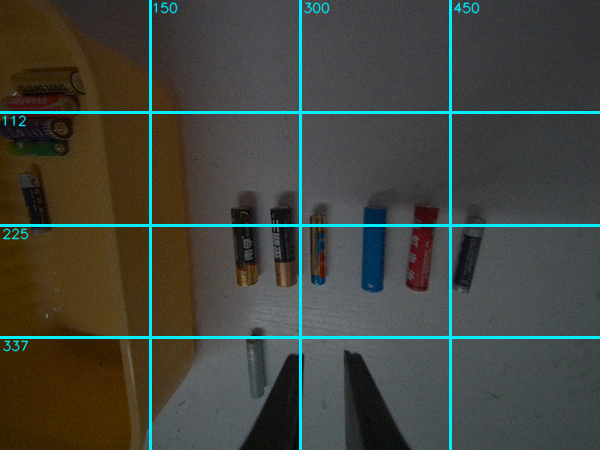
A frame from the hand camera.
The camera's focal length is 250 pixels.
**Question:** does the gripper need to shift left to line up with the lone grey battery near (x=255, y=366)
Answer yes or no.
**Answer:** yes

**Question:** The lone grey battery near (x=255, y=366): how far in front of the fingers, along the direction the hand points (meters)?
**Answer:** 0.056

